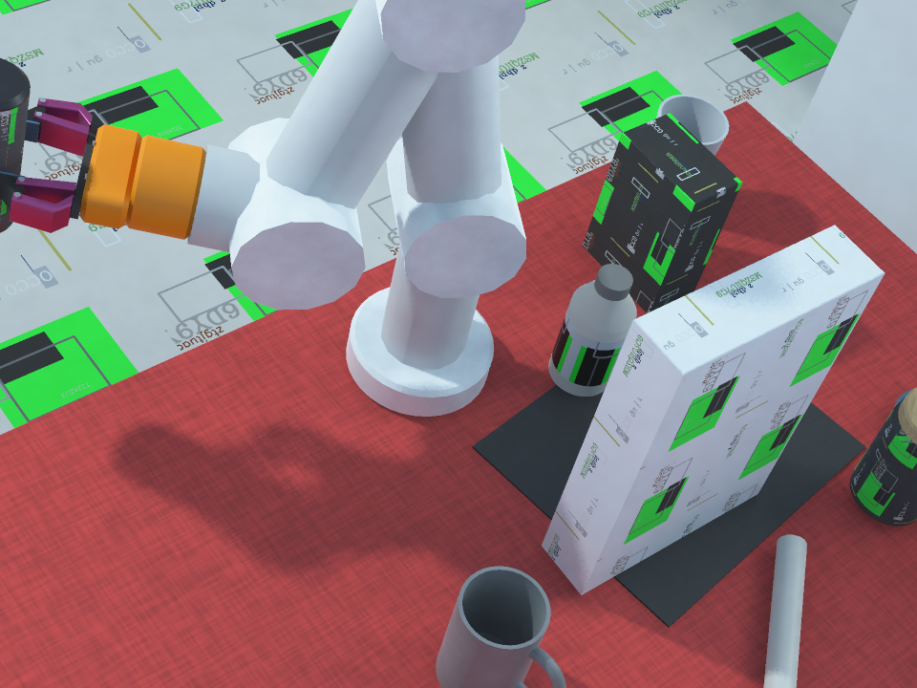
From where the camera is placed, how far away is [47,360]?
2194 mm

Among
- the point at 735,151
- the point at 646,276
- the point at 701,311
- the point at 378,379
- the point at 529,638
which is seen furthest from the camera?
the point at 735,151

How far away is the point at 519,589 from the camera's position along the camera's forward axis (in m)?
1.159

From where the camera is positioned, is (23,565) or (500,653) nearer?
(500,653)

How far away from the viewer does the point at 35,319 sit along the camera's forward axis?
223.5cm

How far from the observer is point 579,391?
1381 millimetres

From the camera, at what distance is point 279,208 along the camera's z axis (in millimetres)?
1096

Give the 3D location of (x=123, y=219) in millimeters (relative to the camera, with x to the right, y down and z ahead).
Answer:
(-235, -88, 1107)

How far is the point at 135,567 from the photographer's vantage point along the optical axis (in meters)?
1.203

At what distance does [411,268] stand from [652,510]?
0.262m

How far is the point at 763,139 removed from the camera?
165.6 centimetres

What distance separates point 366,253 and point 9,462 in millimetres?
1229

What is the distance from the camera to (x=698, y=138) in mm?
1539

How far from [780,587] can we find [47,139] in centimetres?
66.9

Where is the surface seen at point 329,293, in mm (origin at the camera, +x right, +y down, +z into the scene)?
(-95, -37, 1152)

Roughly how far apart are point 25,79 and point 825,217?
0.851 meters

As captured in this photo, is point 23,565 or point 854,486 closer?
point 23,565
